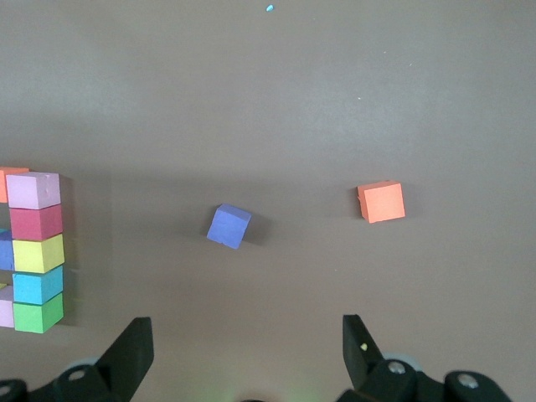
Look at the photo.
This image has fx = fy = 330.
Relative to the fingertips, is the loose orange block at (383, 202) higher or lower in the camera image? higher
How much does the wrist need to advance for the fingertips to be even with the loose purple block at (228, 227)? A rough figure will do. 0.42 m
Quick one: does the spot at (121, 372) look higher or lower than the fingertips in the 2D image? lower
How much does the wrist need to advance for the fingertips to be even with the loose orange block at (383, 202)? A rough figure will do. 0.39 m
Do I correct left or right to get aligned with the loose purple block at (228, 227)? left
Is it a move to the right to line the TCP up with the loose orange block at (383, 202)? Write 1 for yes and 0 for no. 1
